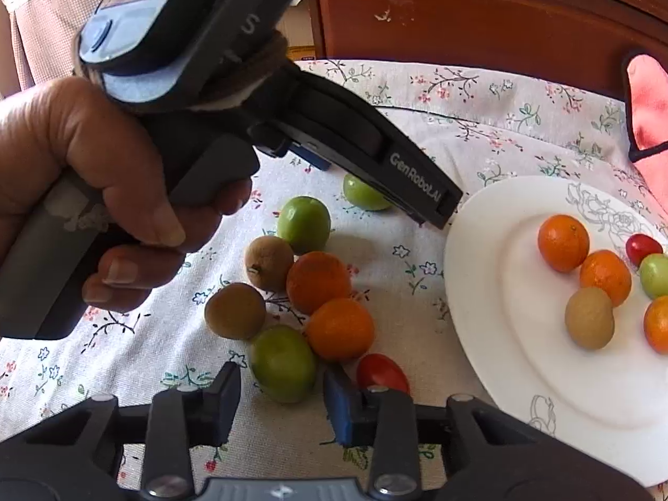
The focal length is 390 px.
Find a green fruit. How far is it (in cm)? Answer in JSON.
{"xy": [281, 354], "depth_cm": 16.0}
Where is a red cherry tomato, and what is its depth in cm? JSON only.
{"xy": [377, 371], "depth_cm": 15.8}
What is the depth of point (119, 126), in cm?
10.3
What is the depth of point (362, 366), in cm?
16.4
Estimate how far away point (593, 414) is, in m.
0.131
